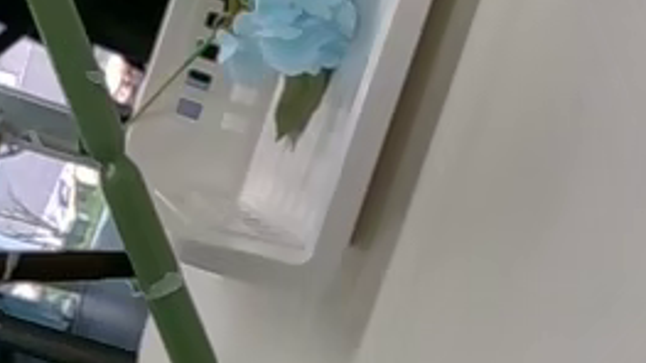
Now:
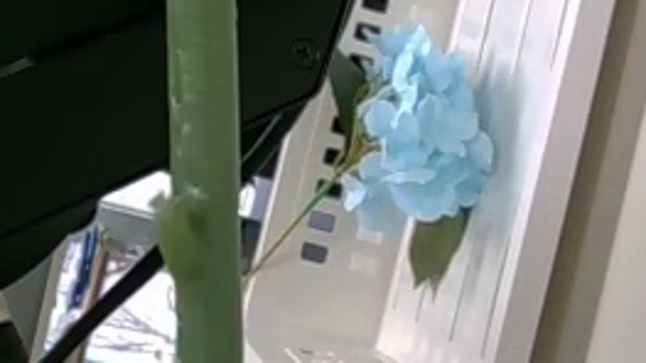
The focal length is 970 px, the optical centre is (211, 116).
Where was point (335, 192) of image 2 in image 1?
[212, 52]
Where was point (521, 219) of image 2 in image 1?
[369, 72]
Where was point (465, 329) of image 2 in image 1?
[316, 177]
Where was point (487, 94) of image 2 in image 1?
out of view
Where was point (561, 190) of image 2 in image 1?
[406, 48]
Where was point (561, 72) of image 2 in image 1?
out of view
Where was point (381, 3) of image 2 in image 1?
out of view
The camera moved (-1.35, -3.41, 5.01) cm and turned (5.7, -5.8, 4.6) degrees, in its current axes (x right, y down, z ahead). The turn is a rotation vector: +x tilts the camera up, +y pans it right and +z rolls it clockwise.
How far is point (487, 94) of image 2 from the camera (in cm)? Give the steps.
Same point in image 1: out of view, so can't triangulate
Estimated depth: about 66.1 cm
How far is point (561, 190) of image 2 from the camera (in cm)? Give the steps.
Same point in image 1: (406, 48)
Lens distortion: small
Corrected for the turn = (406, 48) rotated by (-5.7, 5.8, -4.6) degrees = (508, 124)
Disparity in y = 124 - 190 = -66 px
Pixels from centre = 124 - 116 = 8 px
Depth = (focal length * move down - pixels from centre * move ahead) / disparity = (970 * (-3.41) - 8 * 5.01) / (-66) = (-3307.7 - 40.08) / (-66) = -3347.78 / (-66) = 50.7 cm
